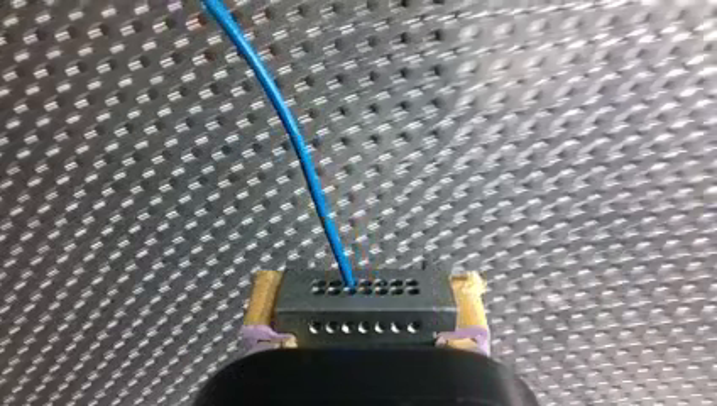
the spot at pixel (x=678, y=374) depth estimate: 41.6 cm.
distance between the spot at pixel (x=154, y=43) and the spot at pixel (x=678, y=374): 46.2 cm.
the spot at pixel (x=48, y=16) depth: 30.1 cm.
